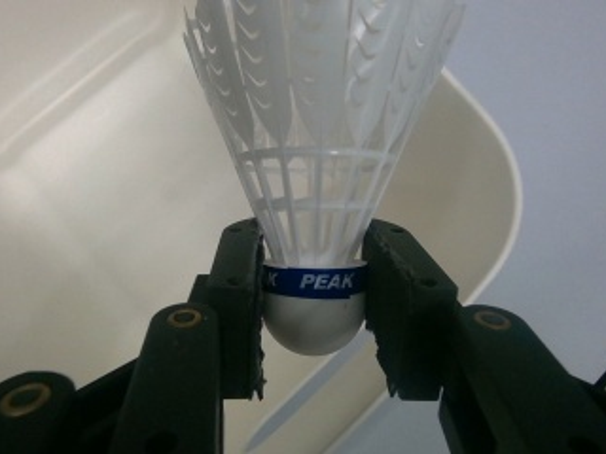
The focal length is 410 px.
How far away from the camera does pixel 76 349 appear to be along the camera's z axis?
0.24 meters

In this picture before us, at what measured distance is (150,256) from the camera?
25.5 centimetres

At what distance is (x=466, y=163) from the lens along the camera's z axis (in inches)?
5.51

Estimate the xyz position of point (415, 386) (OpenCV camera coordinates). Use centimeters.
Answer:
(2.1, 3.0, 7.9)

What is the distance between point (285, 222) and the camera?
82 mm

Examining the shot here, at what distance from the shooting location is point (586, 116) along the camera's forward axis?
0.29 m

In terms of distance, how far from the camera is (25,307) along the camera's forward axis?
230mm

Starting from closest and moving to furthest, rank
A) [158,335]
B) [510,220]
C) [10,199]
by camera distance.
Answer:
1. [158,335]
2. [510,220]
3. [10,199]

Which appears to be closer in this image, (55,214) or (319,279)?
(319,279)

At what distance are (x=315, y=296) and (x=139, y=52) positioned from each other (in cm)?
25.4

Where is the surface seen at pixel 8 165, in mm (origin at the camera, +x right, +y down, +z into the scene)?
(-190, -40, 251)

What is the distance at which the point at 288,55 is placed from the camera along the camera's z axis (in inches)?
2.70

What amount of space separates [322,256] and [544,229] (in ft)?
0.83

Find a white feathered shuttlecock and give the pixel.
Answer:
(311, 171)

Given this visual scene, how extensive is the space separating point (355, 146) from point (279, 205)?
0.02 m

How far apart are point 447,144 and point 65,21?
0.24 m

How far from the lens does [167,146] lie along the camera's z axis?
26.4 centimetres

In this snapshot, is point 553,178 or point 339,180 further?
point 553,178
